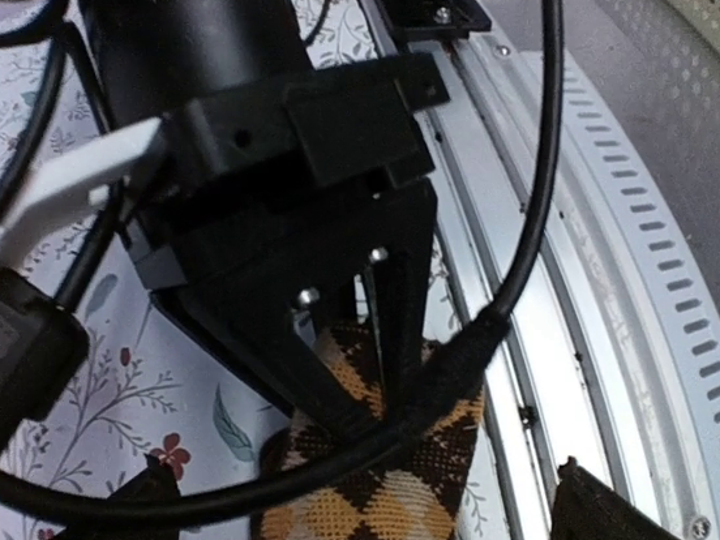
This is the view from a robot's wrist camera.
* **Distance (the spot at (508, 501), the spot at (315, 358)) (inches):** 4
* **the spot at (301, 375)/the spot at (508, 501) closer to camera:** spot at (301, 375)
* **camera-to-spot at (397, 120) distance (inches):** 3
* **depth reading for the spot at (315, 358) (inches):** 4
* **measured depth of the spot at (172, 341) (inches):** 7
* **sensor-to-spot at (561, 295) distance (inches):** 7
